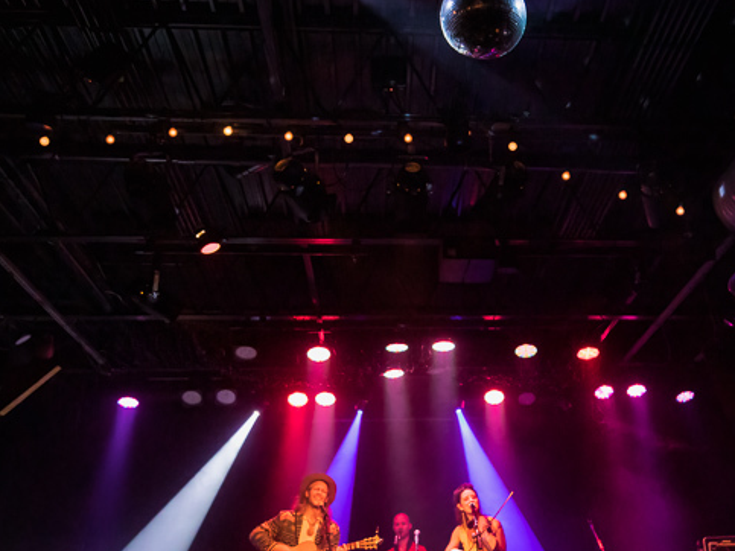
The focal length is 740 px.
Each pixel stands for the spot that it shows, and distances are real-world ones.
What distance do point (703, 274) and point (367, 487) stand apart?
6.48m

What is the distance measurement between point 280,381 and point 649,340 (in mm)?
5272

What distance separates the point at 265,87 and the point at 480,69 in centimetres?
170

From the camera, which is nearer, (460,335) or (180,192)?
(180,192)

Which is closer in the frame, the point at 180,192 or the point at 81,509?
the point at 180,192

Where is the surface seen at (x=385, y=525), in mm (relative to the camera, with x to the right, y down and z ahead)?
(294, 3834, 11276)

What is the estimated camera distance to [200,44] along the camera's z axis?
5.75 m

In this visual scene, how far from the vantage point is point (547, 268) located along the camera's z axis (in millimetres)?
9001

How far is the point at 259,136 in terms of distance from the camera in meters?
6.17

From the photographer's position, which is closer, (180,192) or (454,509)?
(180,192)

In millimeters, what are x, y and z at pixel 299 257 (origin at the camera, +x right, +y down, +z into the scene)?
(-775, -197, 8882)

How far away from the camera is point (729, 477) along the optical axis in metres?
10.5

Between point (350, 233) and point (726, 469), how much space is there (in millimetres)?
7324

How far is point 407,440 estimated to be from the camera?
472 inches

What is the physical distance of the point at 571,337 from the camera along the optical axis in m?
10.2

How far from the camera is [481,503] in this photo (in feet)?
37.8

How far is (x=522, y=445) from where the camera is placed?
460 inches

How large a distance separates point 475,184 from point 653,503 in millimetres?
6783

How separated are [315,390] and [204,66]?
19.1ft

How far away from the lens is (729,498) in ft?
34.0

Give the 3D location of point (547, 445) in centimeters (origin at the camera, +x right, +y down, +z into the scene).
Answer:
(290, 274, 1164)
